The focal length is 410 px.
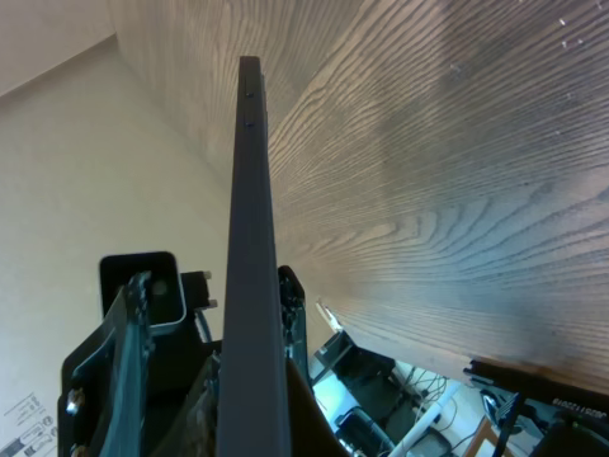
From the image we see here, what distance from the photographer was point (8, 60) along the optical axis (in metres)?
0.62

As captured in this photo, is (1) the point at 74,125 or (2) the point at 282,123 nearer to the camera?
(2) the point at 282,123

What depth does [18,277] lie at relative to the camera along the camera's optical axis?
2.362 ft

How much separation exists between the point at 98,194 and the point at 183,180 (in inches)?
6.68

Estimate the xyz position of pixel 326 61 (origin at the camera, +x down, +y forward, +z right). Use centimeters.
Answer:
(-14.2, 35.3, 1.8)

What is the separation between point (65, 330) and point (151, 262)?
2.169 feet

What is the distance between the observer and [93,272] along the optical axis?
2.499 feet

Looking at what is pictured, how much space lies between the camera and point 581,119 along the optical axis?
232mm

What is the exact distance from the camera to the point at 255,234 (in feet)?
0.29

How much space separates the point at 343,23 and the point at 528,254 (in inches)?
8.81

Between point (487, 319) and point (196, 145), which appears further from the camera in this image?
point (196, 145)

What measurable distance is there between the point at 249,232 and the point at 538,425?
0.45m

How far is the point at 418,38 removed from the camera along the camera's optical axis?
10.68 inches

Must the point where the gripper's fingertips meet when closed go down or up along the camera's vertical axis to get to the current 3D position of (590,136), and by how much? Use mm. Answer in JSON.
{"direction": "up", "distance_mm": 84}

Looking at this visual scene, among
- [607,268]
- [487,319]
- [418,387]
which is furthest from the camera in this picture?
[418,387]

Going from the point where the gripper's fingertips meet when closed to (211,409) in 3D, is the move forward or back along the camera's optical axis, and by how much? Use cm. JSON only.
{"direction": "back", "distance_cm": 2.0}

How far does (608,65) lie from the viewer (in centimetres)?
20.6

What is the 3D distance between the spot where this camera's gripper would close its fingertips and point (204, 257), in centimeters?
76.2

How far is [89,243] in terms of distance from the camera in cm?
76.6

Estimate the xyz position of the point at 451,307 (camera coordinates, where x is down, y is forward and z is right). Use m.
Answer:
(0.088, 0.476, 0.161)

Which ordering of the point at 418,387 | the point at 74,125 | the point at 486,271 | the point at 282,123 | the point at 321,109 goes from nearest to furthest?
the point at 486,271, the point at 321,109, the point at 282,123, the point at 74,125, the point at 418,387

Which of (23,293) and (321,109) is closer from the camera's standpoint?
(321,109)

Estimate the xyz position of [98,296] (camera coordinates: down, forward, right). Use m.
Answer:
(0.132, 0.761, -0.399)

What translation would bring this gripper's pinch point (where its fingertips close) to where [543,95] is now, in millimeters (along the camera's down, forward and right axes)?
(-107, 143, 140)

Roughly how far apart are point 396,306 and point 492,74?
0.40 metres

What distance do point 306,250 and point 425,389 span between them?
395.3 cm

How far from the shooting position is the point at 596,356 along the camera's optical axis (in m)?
0.35
